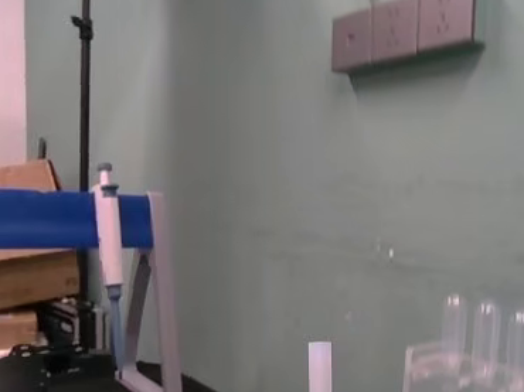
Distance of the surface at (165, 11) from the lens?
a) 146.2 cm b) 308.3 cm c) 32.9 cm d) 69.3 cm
a) 146.2 cm
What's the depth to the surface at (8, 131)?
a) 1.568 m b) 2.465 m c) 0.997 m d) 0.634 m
b) 2.465 m
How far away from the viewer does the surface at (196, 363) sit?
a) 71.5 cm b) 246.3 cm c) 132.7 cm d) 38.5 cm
c) 132.7 cm
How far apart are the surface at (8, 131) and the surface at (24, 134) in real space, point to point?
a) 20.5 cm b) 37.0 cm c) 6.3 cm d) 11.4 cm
c) 6.3 cm
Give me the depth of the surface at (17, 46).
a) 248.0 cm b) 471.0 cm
a) 248.0 cm
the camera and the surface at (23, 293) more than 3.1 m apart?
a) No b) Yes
a) No
